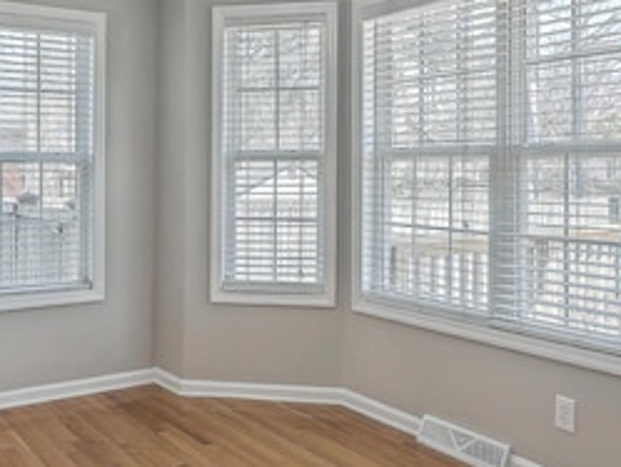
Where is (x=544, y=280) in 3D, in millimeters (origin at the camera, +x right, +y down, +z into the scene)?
(962, 190, 3418)

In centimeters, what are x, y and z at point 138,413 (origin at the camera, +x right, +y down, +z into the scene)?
(-97, 99, 425)

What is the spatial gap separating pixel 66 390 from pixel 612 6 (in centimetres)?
346

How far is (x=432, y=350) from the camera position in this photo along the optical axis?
13.0 ft

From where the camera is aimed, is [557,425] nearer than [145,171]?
Yes

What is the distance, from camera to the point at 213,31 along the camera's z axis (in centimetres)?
446

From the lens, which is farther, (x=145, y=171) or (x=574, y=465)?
(x=145, y=171)

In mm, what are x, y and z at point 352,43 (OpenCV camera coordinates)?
(218, -1052, 4268)

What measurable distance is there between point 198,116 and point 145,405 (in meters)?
1.71

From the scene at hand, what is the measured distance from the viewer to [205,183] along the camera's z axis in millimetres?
4563

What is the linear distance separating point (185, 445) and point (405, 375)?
46.2 inches

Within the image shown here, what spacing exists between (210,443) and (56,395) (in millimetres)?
1172

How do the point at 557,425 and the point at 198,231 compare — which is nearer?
the point at 557,425

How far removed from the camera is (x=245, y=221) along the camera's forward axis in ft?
14.9

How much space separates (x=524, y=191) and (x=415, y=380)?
3.80ft

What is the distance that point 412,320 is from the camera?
4.03 metres

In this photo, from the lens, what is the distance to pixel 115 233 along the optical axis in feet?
15.3

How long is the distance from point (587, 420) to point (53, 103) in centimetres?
318

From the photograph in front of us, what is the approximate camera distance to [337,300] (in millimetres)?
4472

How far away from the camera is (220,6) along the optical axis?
444cm

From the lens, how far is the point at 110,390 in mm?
4645
